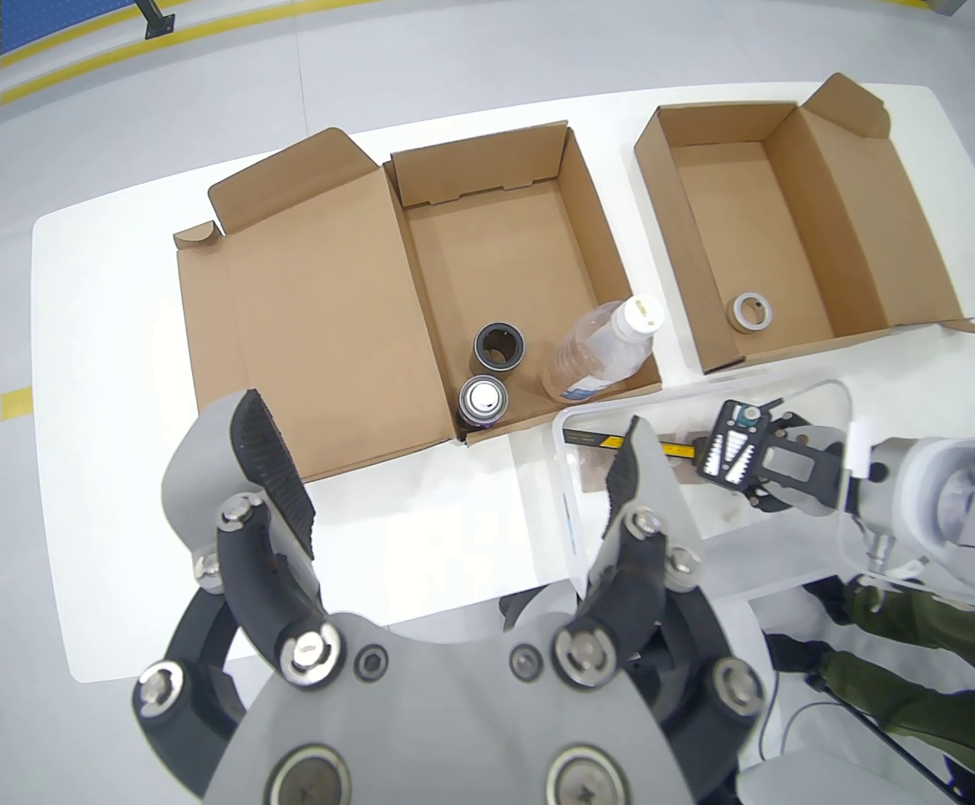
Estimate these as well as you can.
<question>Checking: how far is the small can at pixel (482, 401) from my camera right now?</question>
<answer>Approx. 12.6 in.</answer>
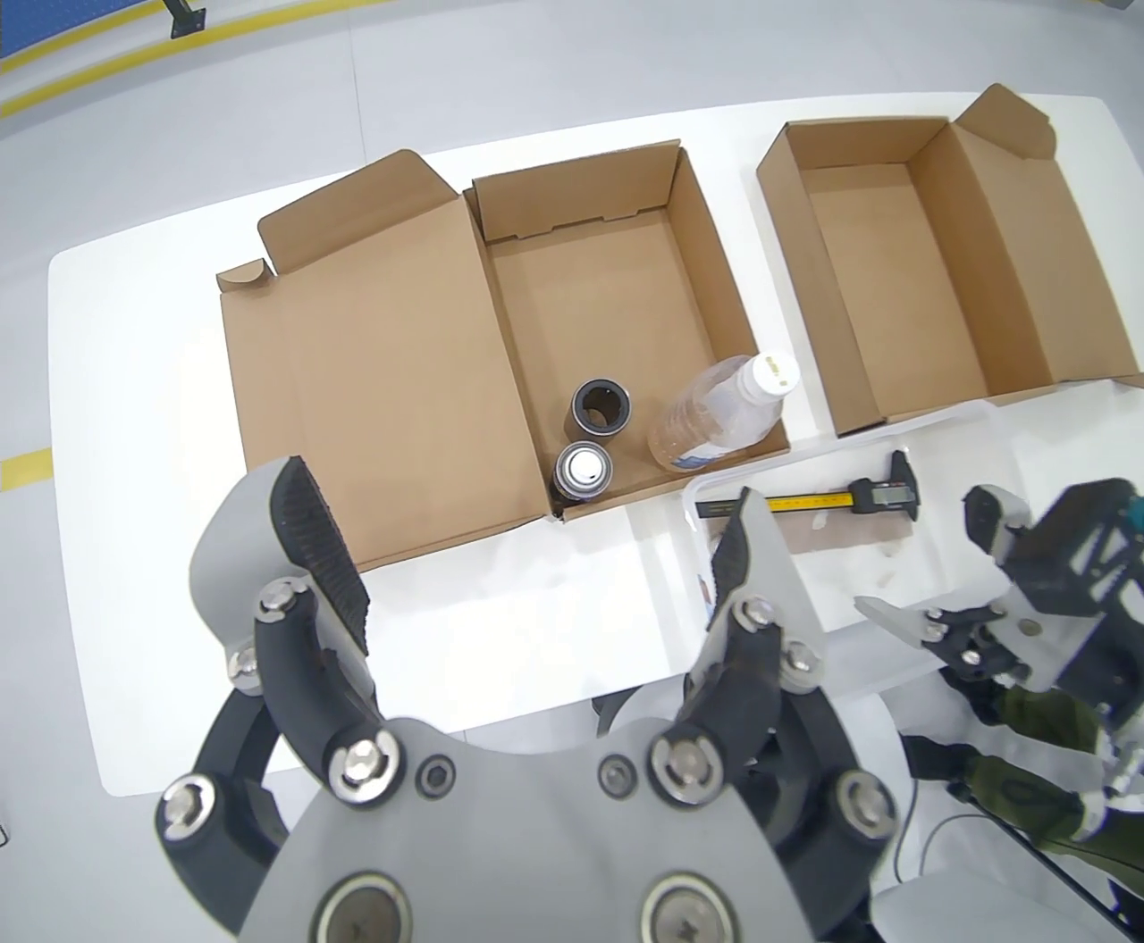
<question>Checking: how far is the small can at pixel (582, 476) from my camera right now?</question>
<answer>Approx. 12.6 in.</answer>
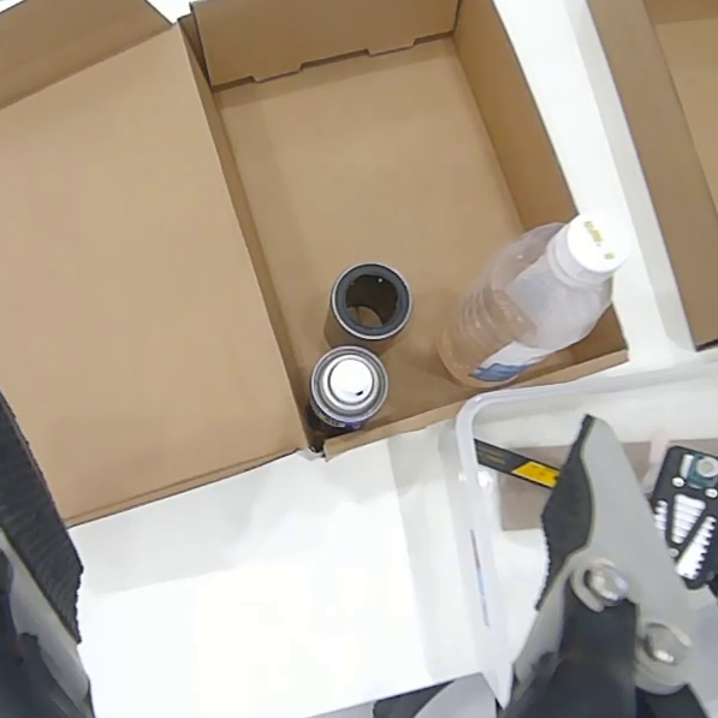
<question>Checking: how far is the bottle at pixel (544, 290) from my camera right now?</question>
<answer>Approx. 10.9 in.</answer>
